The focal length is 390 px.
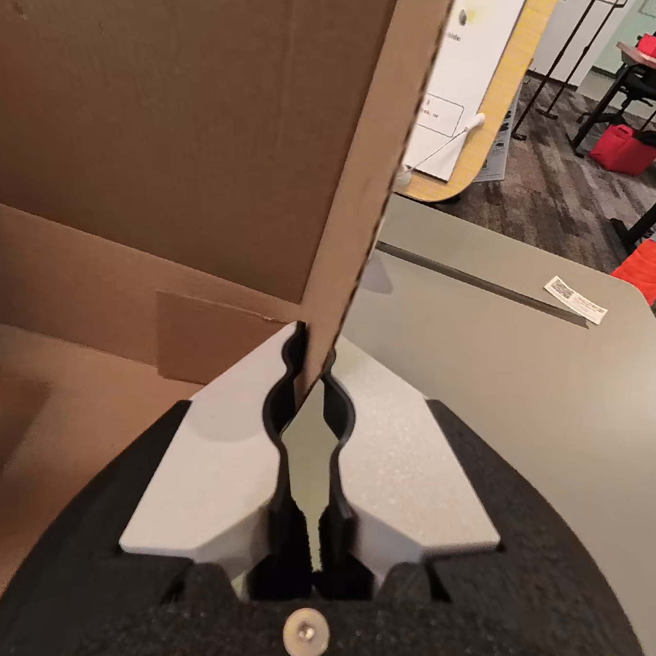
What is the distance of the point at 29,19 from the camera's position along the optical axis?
0.454 feet

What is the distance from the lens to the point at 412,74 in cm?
9.0

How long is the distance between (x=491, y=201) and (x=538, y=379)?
93.71 inches

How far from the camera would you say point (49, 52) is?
5.70 inches

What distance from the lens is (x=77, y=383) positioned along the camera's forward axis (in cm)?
29.0

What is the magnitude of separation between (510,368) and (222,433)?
1.417 ft

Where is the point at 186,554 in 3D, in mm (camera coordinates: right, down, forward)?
(-23, 37, 58)

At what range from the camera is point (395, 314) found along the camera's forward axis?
18.04 inches

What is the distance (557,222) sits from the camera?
8.515ft

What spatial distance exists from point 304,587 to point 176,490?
8.56 inches

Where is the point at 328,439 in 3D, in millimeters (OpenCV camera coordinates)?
(1, 97, 318)

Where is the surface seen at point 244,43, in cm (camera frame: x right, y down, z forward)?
(-2.7, -8.8, 13.2)

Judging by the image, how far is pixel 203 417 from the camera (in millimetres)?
87

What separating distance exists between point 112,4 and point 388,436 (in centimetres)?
15.6

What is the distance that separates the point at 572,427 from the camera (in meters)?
0.407

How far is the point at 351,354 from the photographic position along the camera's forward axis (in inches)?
4.46
